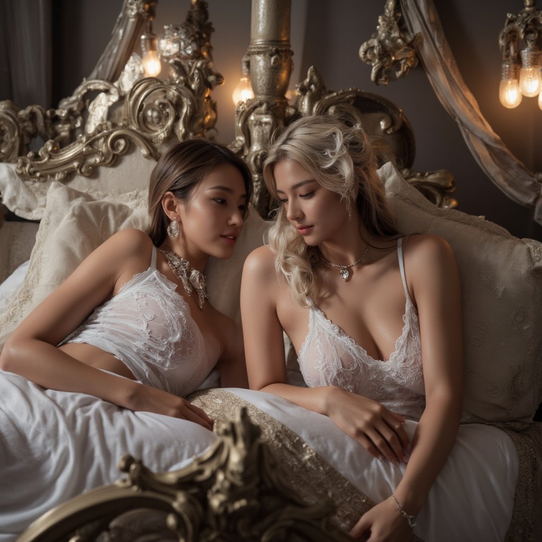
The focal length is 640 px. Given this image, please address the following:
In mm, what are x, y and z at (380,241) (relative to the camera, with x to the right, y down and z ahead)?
(338, -90, 1957)

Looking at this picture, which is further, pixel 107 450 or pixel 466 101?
pixel 466 101

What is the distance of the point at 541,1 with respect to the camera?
11.5 ft

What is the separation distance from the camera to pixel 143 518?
0.87 m

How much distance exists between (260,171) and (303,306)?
99 cm

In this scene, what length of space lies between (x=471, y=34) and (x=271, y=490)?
3414 millimetres

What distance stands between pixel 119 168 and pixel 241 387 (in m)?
1.29

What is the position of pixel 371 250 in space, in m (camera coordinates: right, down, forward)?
(0.31, -0.06, 1.94)

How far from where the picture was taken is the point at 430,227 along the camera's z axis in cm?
205

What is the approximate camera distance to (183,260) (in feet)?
6.97

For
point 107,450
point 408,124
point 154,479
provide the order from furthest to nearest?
point 408,124 → point 107,450 → point 154,479

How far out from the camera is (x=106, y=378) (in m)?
1.68

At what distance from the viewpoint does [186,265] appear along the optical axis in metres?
2.11

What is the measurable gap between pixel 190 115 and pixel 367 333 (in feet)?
4.62

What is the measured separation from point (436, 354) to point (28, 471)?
3.42 feet

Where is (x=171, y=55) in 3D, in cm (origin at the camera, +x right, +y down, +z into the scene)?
(-60, -130, 385)

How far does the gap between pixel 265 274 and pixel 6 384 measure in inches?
30.8

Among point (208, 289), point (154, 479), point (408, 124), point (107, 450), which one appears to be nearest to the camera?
point (154, 479)

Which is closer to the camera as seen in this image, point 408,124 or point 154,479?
point 154,479

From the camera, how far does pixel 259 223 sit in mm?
2344

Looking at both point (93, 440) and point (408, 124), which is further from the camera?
point (408, 124)

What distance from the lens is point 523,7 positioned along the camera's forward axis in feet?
11.6

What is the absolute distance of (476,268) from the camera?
6.31ft
